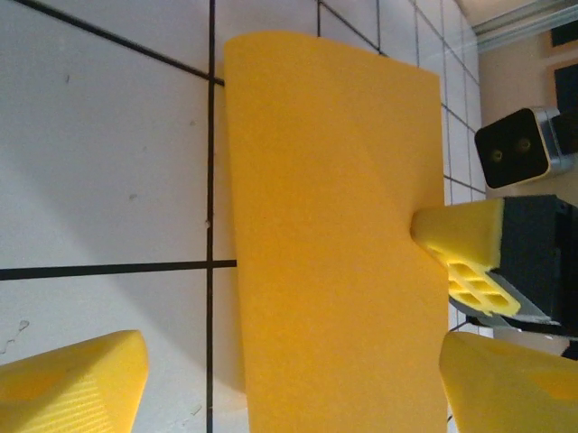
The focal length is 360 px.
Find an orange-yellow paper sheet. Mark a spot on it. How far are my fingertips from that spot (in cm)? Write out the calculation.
Where the fingertips would meet: pixel (292, 348), depth ≈ 9.4 cm
Orange-yellow paper sheet: pixel (336, 122), depth ≈ 16.6 cm
Ahead = object depth - fingertip depth = 16.6 - 9.4 = 7.2 cm
Right of the fingertips ≈ 2.1 cm
Down from the fingertips ≈ -7.9 cm
Total distance = √(ahead² + right² + down²) = √(7.2² + 2.1² + (-7.9)²) = 10.9 cm
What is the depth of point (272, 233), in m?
0.166
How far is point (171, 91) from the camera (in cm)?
17.4
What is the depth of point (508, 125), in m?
0.212
